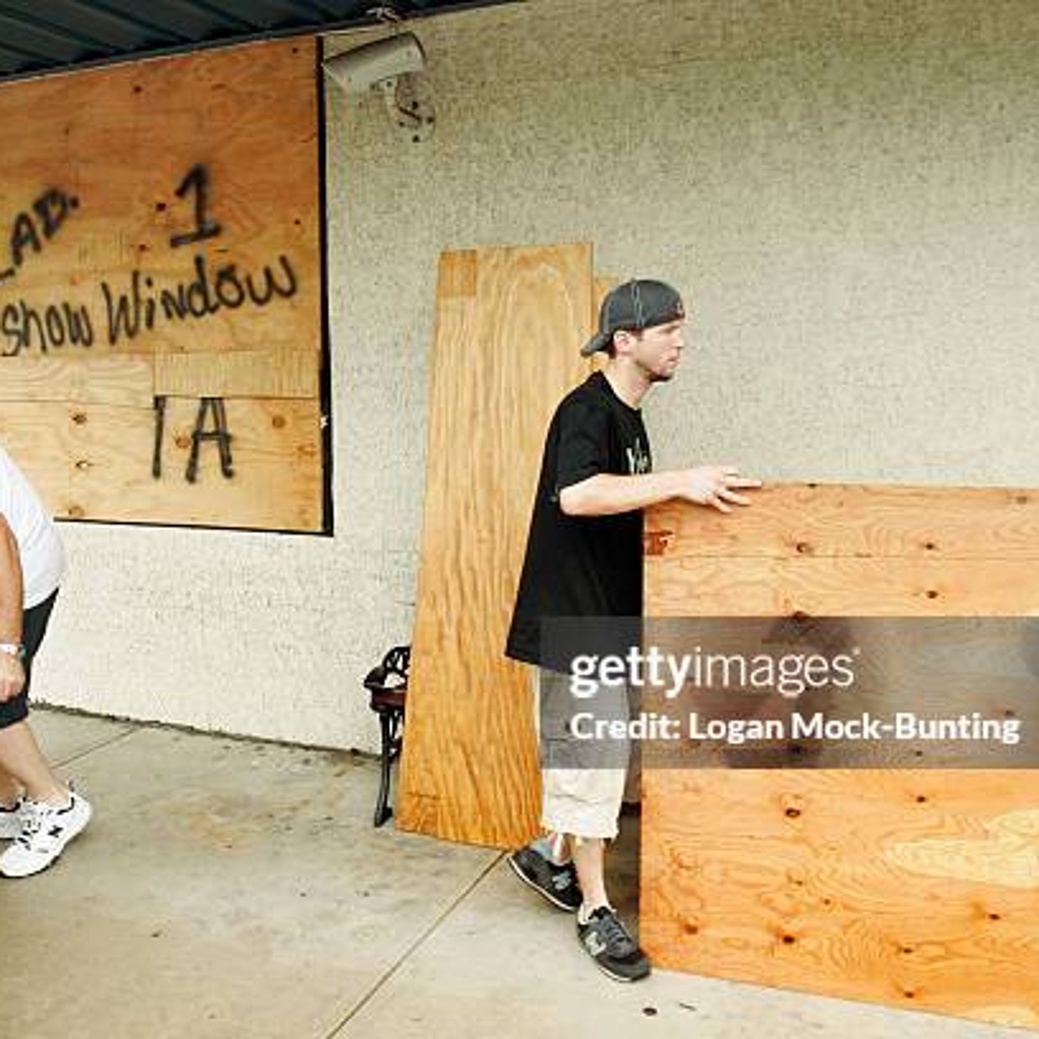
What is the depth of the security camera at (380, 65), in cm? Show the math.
Opposite edges: (329, 79), (423, 48)
Physical size ~ 37.0 cm
Size in pixels = sqrt((423 - 329)**2 + (79 - 48)**2) = 99 px
Focal length ~ 1080 px
Distance = focal length * physical size / size in pixels = 1080 * 37.0 / 99 = 403.6 cm
